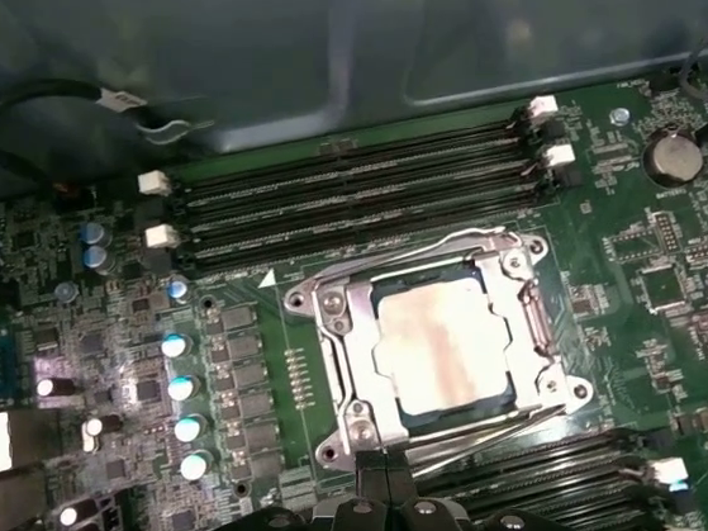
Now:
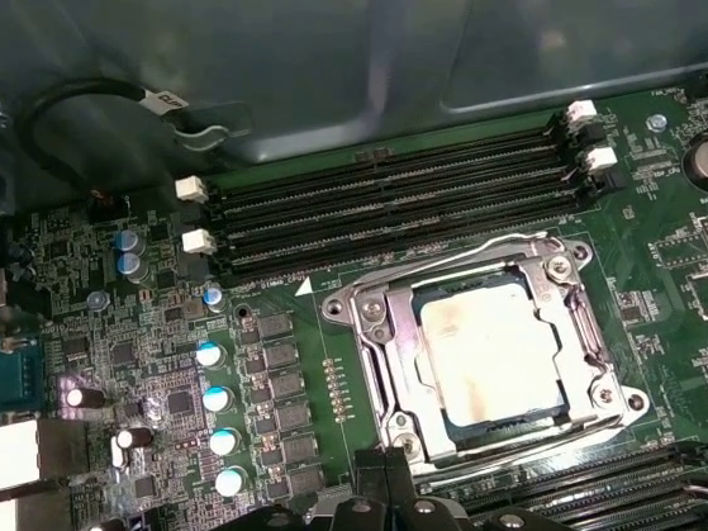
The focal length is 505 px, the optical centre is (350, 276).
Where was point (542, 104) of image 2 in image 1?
[508, 96]
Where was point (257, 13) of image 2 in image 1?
[210, 17]
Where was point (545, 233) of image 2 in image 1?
[503, 228]
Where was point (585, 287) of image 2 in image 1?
[539, 281]
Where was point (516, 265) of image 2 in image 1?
[472, 260]
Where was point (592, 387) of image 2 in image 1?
[539, 377]
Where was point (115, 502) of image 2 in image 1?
[88, 483]
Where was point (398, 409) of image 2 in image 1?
[355, 398]
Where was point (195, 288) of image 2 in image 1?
[161, 280]
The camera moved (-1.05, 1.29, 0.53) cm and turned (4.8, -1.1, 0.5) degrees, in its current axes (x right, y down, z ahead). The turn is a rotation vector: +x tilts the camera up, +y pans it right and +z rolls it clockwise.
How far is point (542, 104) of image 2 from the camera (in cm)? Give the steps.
Match in image 1: (508, 96)
Lens distortion: small
Without the rotation = (508, 96) rotated by (-4.8, 1.1, -0.5) degrees = (513, 140)
Shift in y = 140 - 104 = 36 px
Pixels from centre = 140 - 276 = -136 px
Depth = (focal length × move down - pixels from centre × move ahead) / shift = (505 × 1.29 - (-136) × 0.53) / 36 = (651.45 - (-72.08)) / 36 = 723.53 / 36 = 20.1 cm
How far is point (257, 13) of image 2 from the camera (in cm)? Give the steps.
Match in image 1: (210, 17)
Lens distortion: small
Without the rotation = (210, 17) rotated by (-4.8, 1.1, -0.5) degrees = (223, 71)
Shift in y = 71 - 13 = 58 px
Pixels from centre = 71 - 276 = -205 px
Depth = (focal length × move down - pixels from centre × move ahead) / shift = (505 × 1.29 - (-205) × 0.53) / 58 = (651.45 - (-108.65)) / 58 = 760.1 / 58 = 13.1 cm
